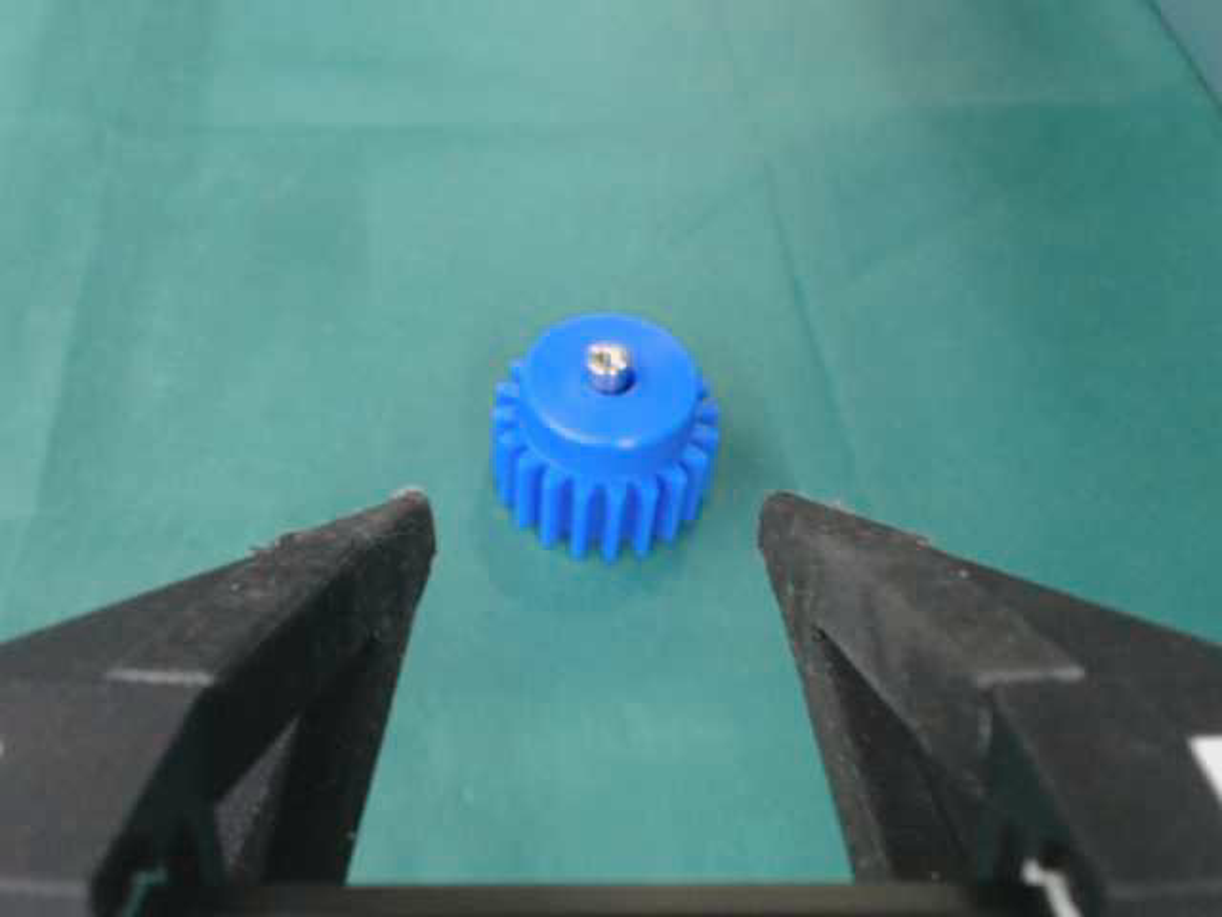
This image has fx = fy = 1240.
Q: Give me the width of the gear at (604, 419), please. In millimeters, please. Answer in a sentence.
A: Width-wise, the gear at (604, 419) comes in at 64 millimeters.
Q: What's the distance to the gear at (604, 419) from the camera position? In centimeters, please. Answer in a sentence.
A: Looking through the camera, the gear at (604, 419) is about 33.5 centimeters away.
